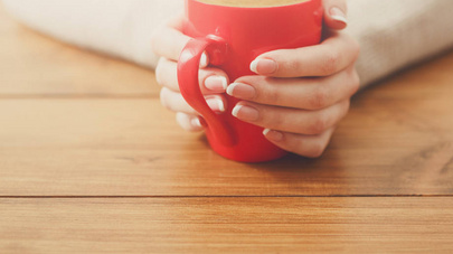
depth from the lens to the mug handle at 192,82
0.427 meters.
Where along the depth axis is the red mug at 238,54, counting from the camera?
0.445 meters.
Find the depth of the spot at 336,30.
0.492 meters.
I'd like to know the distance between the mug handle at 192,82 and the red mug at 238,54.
0.036 meters.
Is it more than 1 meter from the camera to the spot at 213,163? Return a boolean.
False
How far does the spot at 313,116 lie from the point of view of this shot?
0.475 meters.
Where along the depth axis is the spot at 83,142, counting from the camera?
0.504 meters.
